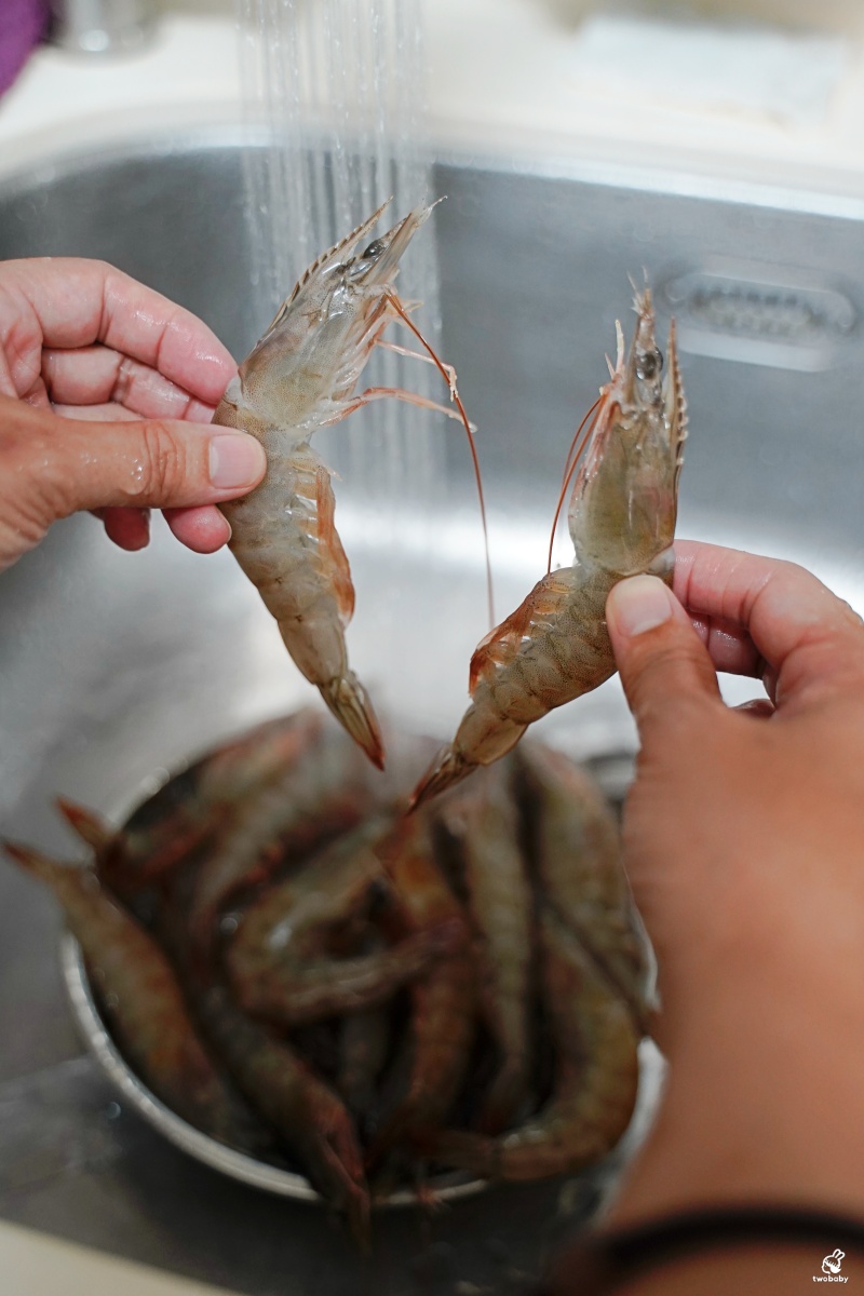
the shrimp held in hand near (x=296, y=473) vs pixel (x=531, y=207) closest:
shrimp held in hand near (x=296, y=473)
camera proximity pixel (x=325, y=386) vs pixel (x=267, y=1090):
pixel (x=325, y=386)
camera-to-metal bowl near (x=192, y=1134) distance (centimeters):
57.5
camera-to-pixel (x=523, y=313) distance (centimeters):
70.9
estimated 3D distance, the metal bowl near (x=192, y=1134) to pixel (x=523, y=313) (centimeters):
34.0
